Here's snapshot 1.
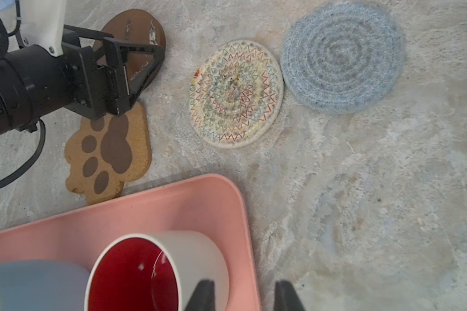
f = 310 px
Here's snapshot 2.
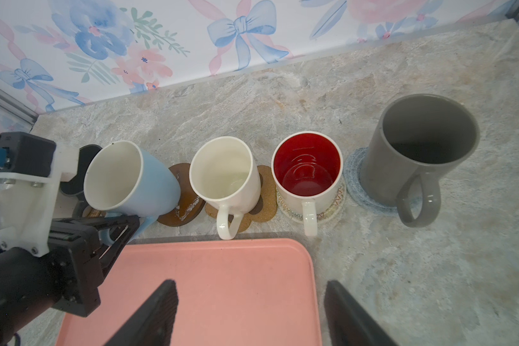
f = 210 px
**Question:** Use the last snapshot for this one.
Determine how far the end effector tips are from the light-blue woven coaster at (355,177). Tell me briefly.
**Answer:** It measures 28.2 cm.

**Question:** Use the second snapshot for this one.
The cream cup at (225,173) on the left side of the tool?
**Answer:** Yes

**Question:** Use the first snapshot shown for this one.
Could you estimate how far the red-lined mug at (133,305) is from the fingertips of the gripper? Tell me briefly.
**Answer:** That's about 22.1 cm.

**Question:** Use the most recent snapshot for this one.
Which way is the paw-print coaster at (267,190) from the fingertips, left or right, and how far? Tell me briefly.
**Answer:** Should be 2.1 cm right.

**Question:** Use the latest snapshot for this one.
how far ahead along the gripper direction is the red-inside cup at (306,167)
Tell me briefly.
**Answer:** Approx. 22.9 cm.

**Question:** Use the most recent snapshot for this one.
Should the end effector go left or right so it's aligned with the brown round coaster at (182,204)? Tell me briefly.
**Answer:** Left, as far as I can tell.

